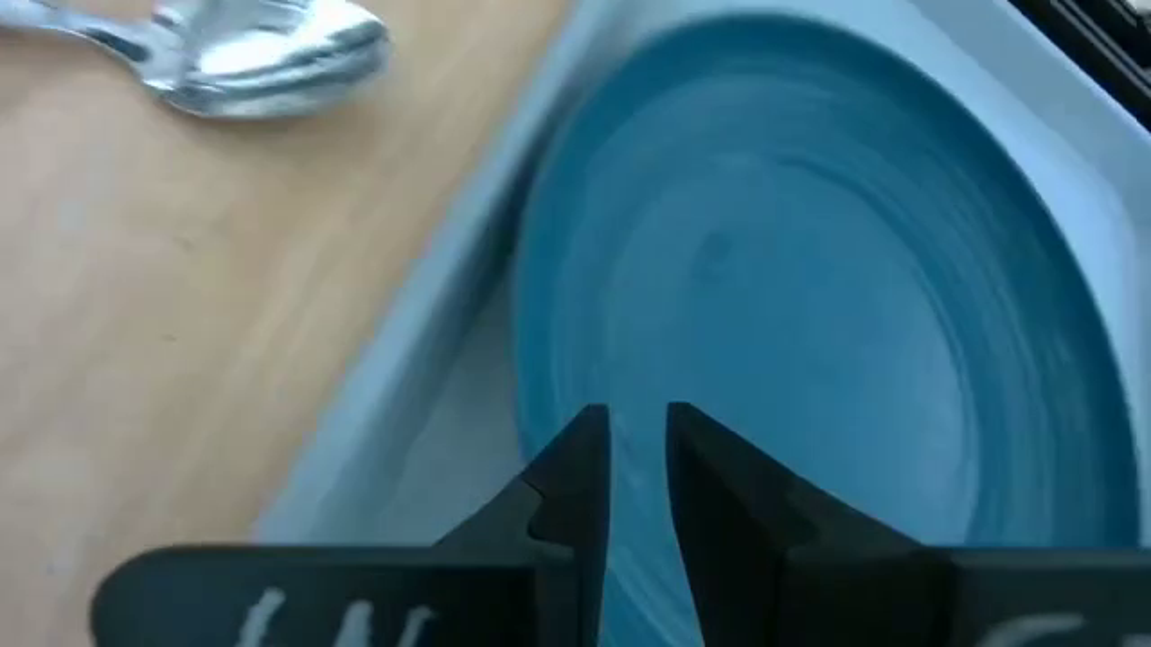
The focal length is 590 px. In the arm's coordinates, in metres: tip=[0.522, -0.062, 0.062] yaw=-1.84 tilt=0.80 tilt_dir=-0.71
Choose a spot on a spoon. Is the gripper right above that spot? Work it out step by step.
Spoon: at (241, 60)
Going straight down, the gripper lands at: (538, 459)
Gap right in the picture: about -0.084 m
Gap up in the picture: about 0.087 m
Picture right, in the arm's axes = (cos(yaw), sin(yaw)) = (cos(-1.84), sin(-1.84)) = (-0.266, -0.964)
Picture up, in the arm's axes = (-sin(yaw), cos(yaw)) = (0.964, -0.266)
Move = gap right * picture right + gap up * picture up = -0.084 * (-0.266, -0.964) + 0.087 * (0.964, -0.266) = (0.106, 0.058) m
New position = tip + move = (0.522, -0.062) + (0.106, 0.058) = (0.628, -0.004) m
Length of the move = sqrt(0.106^2 + 0.058^2) = 0.121 m
Lined up (within 0.02 m)? 0.121 >= 0.02, so no
